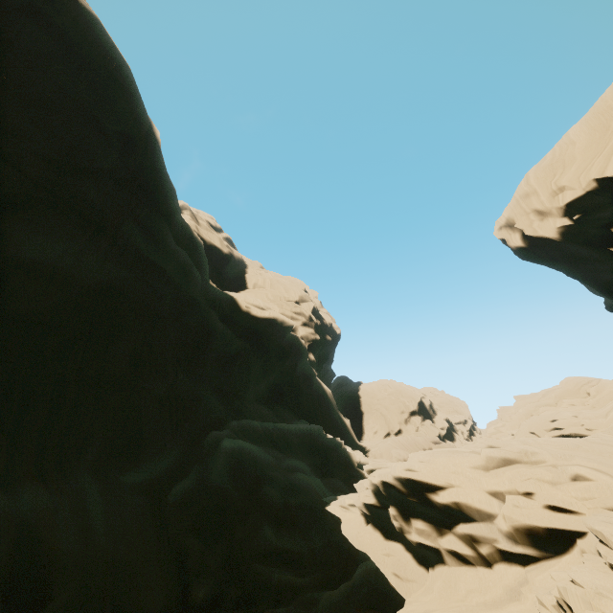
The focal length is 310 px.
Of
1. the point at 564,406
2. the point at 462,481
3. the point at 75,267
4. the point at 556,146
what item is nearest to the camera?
the point at 462,481

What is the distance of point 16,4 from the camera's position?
45.7 ft

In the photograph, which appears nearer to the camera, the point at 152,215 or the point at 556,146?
the point at 152,215

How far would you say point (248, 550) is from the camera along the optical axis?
13.1 metres

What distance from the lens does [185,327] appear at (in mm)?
21859

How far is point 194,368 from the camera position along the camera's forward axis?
21734mm

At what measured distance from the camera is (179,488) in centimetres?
1536

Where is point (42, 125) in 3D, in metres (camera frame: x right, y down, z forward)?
(-12.79, -8.75, 14.85)

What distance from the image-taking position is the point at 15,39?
44.8 feet

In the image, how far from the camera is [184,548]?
50.9 ft

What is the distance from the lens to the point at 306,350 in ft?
120

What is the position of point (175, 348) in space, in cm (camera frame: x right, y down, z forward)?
(-876, 279, 2053)

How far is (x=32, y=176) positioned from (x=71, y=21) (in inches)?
374

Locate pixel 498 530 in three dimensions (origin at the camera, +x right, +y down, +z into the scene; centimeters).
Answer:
(436, 508, 696)

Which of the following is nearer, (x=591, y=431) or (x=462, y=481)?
(x=462, y=481)

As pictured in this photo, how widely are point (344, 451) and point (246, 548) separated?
44.3 ft

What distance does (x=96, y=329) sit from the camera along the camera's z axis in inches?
607

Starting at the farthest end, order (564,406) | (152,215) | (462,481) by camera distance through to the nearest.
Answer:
(564,406), (152,215), (462,481)

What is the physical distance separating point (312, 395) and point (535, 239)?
91.4 feet

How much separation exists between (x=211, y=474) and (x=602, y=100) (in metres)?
32.6

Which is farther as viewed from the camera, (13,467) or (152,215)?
(152,215)

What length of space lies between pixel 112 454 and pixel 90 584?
17.0 feet

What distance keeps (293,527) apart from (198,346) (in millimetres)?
13277
